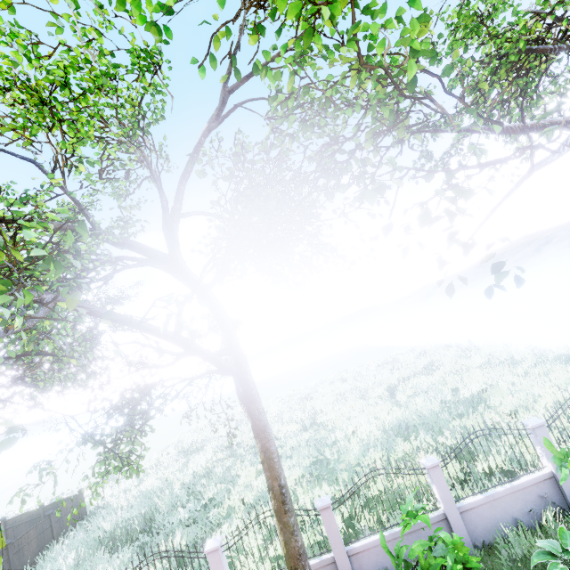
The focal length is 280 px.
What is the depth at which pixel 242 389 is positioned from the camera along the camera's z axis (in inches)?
307

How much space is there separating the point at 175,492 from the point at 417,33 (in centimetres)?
2341

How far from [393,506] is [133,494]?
19.1 m

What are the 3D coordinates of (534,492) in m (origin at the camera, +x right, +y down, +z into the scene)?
(7.04, 5.86, 8.03)

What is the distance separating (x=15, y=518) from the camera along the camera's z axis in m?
19.6

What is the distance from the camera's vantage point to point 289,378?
60656 millimetres

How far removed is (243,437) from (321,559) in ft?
61.2

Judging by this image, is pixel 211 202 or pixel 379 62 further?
pixel 211 202

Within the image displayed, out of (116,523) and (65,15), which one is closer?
(65,15)

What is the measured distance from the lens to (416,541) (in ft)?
20.4

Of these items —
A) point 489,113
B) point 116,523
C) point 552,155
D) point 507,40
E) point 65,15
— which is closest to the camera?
point 552,155

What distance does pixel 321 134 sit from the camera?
354 cm

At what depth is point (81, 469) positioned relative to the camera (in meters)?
40.8

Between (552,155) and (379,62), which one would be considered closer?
(379,62)

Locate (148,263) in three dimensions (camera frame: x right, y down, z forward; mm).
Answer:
(-4167, -665, 8688)

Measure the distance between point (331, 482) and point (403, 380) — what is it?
557 inches

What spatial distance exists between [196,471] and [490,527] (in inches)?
783

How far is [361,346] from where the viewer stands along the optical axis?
73.4 metres

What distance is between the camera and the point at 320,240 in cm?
544

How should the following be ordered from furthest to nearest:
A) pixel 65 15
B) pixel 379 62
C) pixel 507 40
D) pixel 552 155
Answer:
pixel 507 40
pixel 65 15
pixel 552 155
pixel 379 62

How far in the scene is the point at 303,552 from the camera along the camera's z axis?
6848 millimetres

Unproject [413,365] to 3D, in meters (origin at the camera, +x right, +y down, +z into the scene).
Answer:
(13.48, 8.44, 29.84)

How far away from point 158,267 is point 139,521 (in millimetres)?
14864
